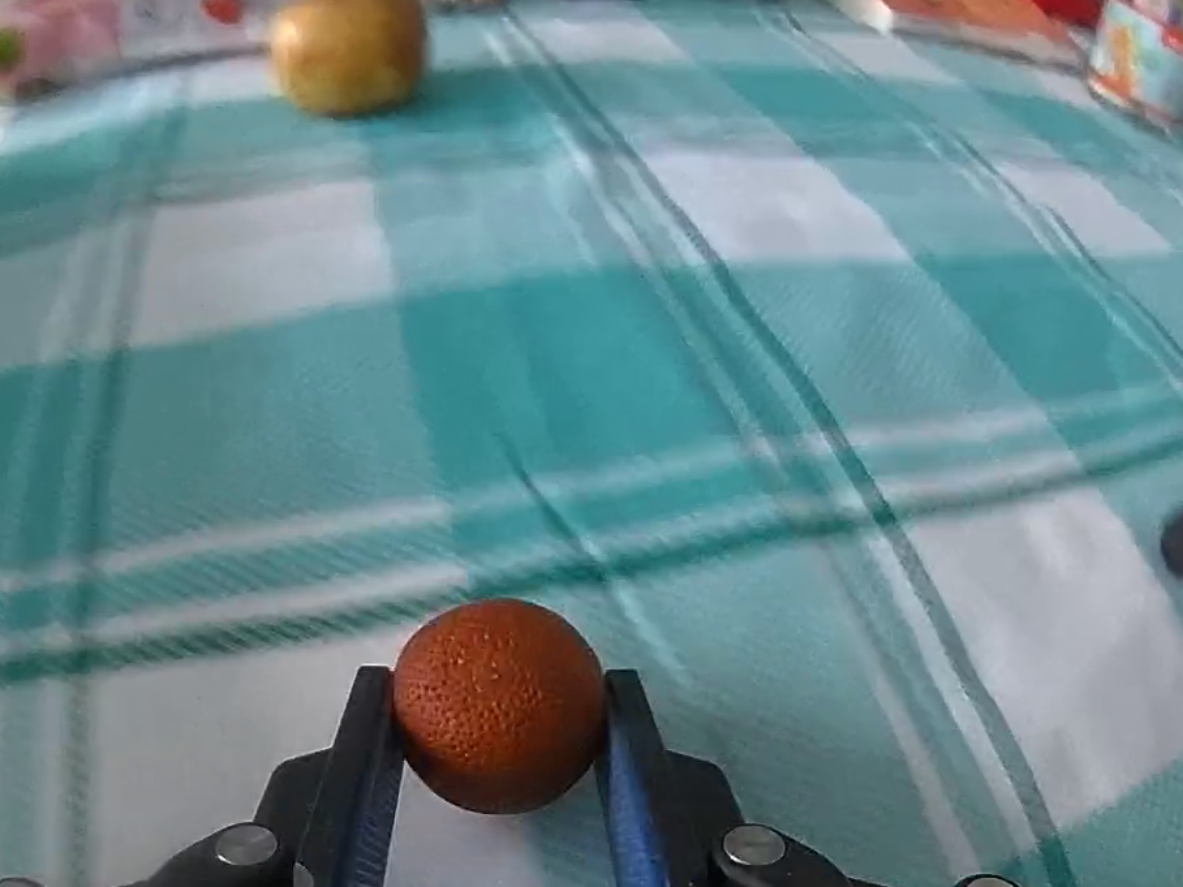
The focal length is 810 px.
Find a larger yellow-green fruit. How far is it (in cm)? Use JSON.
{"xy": [349, 50], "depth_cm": 27.2}
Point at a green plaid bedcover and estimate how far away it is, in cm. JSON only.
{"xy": [633, 304], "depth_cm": 21.1}
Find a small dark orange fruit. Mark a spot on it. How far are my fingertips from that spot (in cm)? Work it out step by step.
Where the fingertips would meet: pixel (490, 697), depth ≈ 13.1 cm
Small dark orange fruit: pixel (499, 703), depth ≈ 10.1 cm
Forward = object depth - fingertip depth = 10.1 - 13.1 = -3.0 cm
Right of the fingertips ≈ 0.1 cm
Down from the fingertips ≈ -0.7 cm
Distance = √(forward² + right² + down²) = √((-3.0)² + 0.1² + (-0.7)²) = 3.1 cm
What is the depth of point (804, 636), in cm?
14.5
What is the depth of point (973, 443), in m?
0.180
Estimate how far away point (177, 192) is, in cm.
26.0
